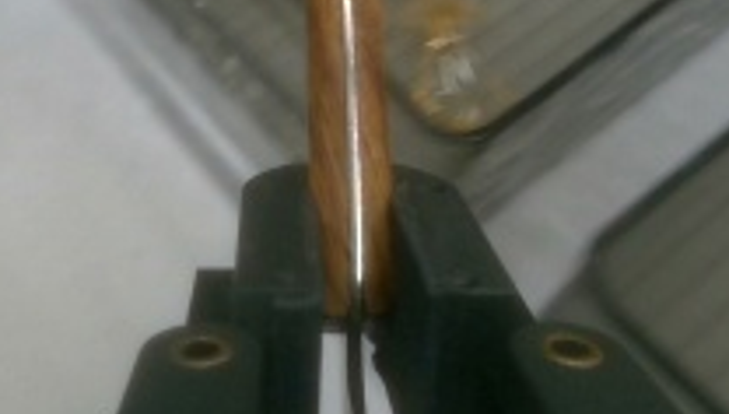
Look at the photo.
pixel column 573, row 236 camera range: 23.6 centimetres
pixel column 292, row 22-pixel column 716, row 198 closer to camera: pixel column 292, row 22
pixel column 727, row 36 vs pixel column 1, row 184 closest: pixel column 1, row 184
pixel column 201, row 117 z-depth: 24.0 centimetres
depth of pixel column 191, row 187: 22.9 centimetres
